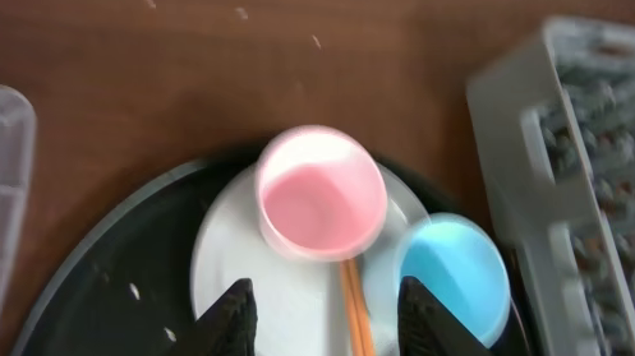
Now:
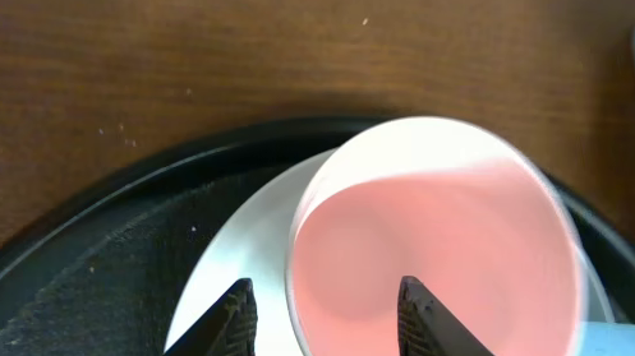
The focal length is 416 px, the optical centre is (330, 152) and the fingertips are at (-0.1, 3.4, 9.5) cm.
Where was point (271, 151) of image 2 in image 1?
[247, 156]
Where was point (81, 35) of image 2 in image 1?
[136, 102]
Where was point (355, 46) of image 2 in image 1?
[294, 101]
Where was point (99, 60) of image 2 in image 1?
[147, 115]
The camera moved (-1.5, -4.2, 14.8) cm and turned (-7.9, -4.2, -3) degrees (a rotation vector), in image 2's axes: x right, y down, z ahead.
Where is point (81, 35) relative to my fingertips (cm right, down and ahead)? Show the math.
Match in image 1: (136, 102)
Lens distortion: small
Without the rotation = (136, 102) rotated by (7.9, 4.2, 3) degrees = (172, 36)
Shift in x = 172 - 81 = 91 px
Pixels from centre = 172 - 330 = -158 px
Depth = (focal length * move right - pixels from centre * move ahead) / shift = (416 * (-1.5) - (-158) * 14.8) / 91 = (-624 - (-2338.4)) / 91 = 1714.4 / 91 = 18.8 cm
Right of the camera ~ -11.4 cm
Down from the camera ~ -5.4 cm
Offset = (right, down, depth) - fingertips = (-11.4, -5.4, 18.8) - (-0.1, 3.4, 9.5) = (-11.3, -8.8, 9.3) cm
Between the fingers? no
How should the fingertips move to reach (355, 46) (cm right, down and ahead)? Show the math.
Match in image 1: (294, 101)
Lens distortion: small
Without the rotation = (294, 101) rotated by (7.9, 4.2, 3) degrees = (328, 41)
Shift in x = 328 - 355 = -27 px
Pixels from centre = 328 - 330 = -2 px
Depth = (focal length * move right - pixels from centre * move ahead) / shift = (416 * (-1.5) - (-2) * 14.8) / (-27) = (-624 - (-29.6)) / (-27) = -594.4 / (-27) = 22.0 cm
Right of the camera = (x - centre x) * depth / focal length = (355 - 330) * 22.0 / 416 = 1.3 cm
Down from the camera = (y - centre y) * depth / focal length = (46 - 152) * 22.0 / 416 = -5.6 cm
Offset = (right, down, depth) - fingertips = (1.3, -5.6, 22.0) - (-0.1, 3.4, 9.5) = (1.4, -9.0, 12.5) cm
Between the fingers? no
